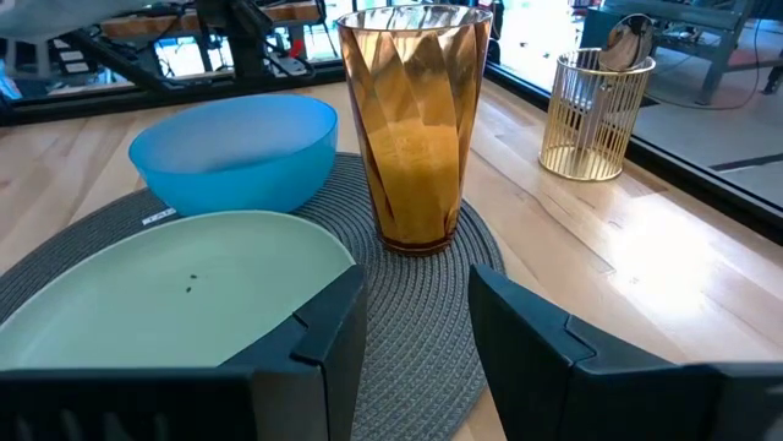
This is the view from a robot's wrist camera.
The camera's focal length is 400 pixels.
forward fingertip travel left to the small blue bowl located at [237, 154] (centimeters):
32.8
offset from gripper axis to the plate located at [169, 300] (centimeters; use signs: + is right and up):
-16.1, -8.7
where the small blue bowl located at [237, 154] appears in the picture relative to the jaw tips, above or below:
above
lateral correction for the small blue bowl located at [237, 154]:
left
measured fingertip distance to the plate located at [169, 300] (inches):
8.9
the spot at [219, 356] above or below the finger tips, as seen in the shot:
below
